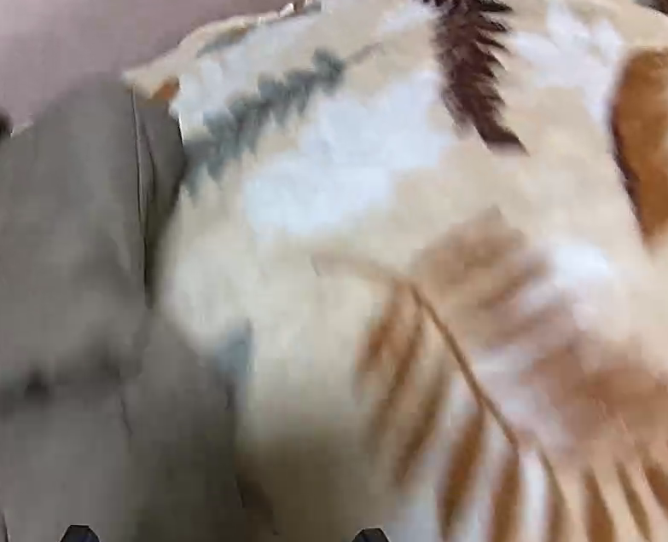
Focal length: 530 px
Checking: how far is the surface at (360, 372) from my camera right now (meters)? approx. 0.197 meters
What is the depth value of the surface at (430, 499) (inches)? approx. 6.3 inches
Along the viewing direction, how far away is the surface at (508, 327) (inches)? approx. 7.6 inches
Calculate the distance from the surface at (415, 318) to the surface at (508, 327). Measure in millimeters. approx. 37 millimeters
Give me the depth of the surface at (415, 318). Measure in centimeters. approx. 20.5 centimeters
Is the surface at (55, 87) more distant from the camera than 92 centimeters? nope
